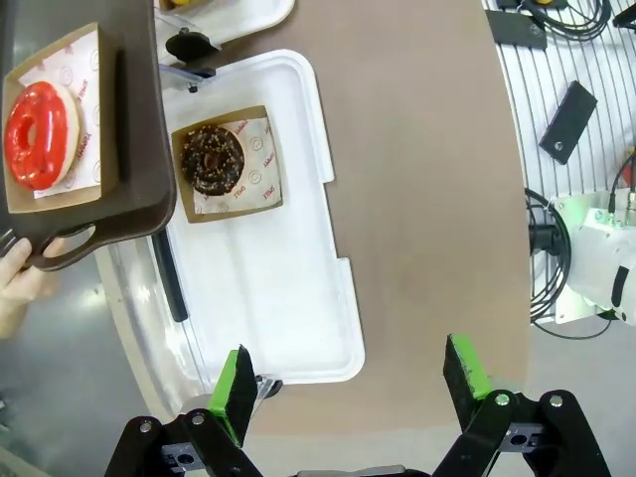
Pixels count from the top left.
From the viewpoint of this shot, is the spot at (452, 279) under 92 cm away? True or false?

True.

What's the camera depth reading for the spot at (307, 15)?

41 cm.

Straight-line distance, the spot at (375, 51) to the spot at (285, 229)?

26 cm.

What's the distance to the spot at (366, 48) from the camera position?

42 cm.

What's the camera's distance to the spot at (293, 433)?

51 cm.

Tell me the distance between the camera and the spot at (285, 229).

45 cm.

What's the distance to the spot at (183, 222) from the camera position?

45 cm.

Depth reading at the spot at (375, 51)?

42 cm.

